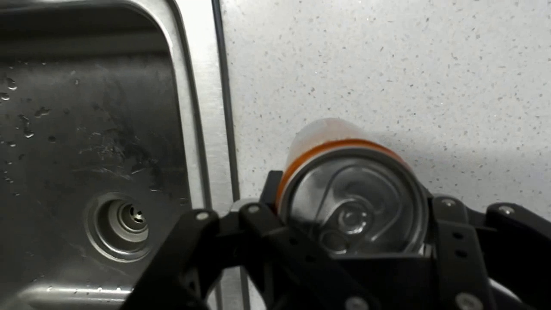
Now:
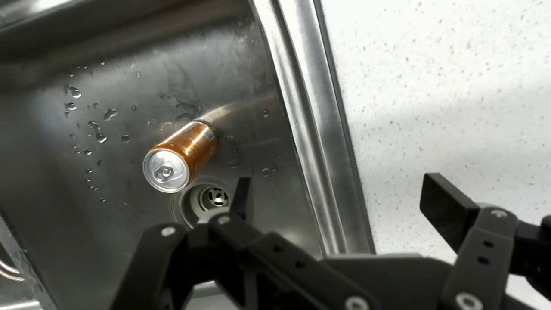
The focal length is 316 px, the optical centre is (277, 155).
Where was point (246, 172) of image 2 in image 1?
[164, 197]
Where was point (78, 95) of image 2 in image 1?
[14, 88]
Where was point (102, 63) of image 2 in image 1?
[43, 64]
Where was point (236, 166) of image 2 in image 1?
[155, 190]
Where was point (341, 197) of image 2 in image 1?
hidden
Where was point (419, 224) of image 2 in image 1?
hidden
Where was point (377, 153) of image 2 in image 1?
hidden
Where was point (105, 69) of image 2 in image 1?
[45, 69]
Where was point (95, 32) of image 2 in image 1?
[39, 35]
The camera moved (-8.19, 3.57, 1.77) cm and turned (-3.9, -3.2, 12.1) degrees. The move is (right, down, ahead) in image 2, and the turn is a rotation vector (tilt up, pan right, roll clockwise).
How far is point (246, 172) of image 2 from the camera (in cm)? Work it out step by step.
In image 1: (164, 197)
Lens distortion: small
Corrected for the turn = (164, 197) rotated by (3.9, 3.2, -12.1) degrees = (193, 195)
Disparity in x = 193 - 246 = -53 px
Pixels from centre = 193 - 277 = -84 px
Depth = (focal length * move right - pixels from centre * move ahead) / disparity = (316 * (-8.19) - (-84) * 1.77) / (-53) = (-2588.04 - (-148.68)) / (-53) = -2439.36 / (-53) = 46.0 cm
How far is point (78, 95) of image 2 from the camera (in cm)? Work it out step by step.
In image 1: (14, 88)
Lens distortion: small
Corrected for the turn = (14, 88) rotated by (3.9, 3.2, -12.1) degrees = (30, 122)
Disparity in x = 30 - 78 = -48 px
Pixels from centre = 30 - 277 = -247 px
Depth = (focal length * move right - pixels from centre * move ahead) / disparity = (316 * (-8.19) - (-247) * 1.77) / (-48) = (-2588.04 - (-437.19)) / (-48) = -2150.85 / (-48) = 44.8 cm
